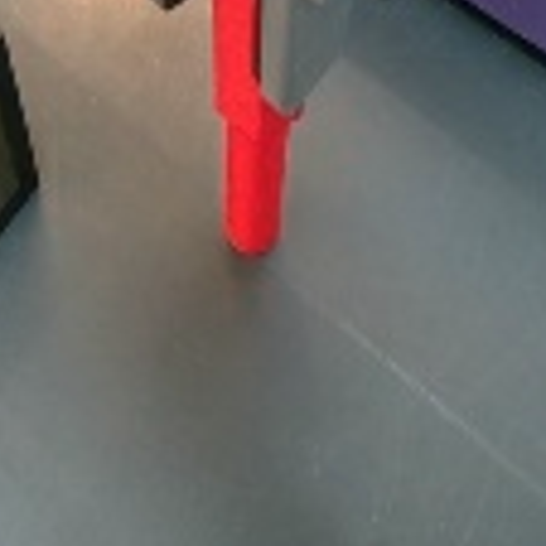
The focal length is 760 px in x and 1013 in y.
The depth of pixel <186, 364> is 193 mm.
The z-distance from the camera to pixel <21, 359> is 190 mm.
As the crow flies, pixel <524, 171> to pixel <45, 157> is 137 mm.
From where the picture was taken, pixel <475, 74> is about 233 mm away.
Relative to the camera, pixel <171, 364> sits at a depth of 193 mm.
